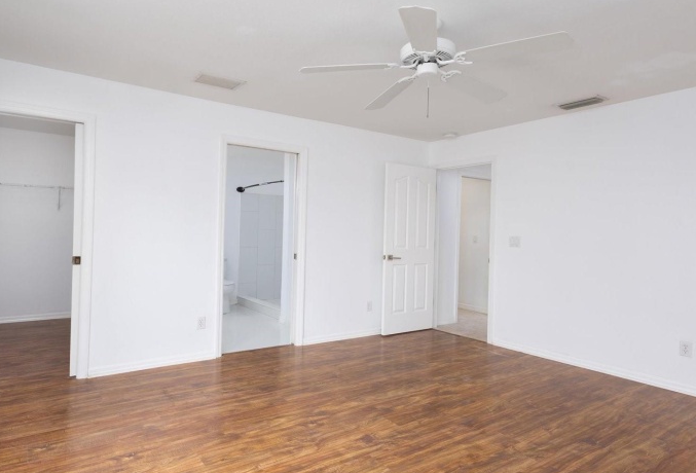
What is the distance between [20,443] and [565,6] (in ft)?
12.4

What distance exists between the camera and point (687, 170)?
12.3 ft

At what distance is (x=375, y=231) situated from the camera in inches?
210

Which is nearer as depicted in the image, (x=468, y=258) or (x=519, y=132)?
(x=519, y=132)

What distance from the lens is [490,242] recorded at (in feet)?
16.9

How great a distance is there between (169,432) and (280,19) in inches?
99.2

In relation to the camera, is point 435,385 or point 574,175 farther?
point 574,175

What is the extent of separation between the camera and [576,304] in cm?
439

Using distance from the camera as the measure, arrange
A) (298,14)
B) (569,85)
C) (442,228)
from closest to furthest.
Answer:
(298,14) → (569,85) → (442,228)

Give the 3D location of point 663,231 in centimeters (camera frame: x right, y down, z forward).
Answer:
(263, -4, 386)

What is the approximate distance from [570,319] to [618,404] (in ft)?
3.72

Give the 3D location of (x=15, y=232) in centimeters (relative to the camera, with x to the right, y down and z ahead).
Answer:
(-417, -4, 530)

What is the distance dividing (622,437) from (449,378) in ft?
4.20

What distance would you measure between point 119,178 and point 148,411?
191 cm

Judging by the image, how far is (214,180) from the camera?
13.4 feet

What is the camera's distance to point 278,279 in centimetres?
720

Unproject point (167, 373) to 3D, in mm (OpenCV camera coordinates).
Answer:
(-1529, 1158, 3644)

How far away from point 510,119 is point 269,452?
3.94 meters

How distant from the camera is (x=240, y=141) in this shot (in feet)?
14.0

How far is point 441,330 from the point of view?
5714mm

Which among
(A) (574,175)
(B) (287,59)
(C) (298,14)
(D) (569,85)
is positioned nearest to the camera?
(C) (298,14)

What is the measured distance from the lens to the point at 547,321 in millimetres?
4607
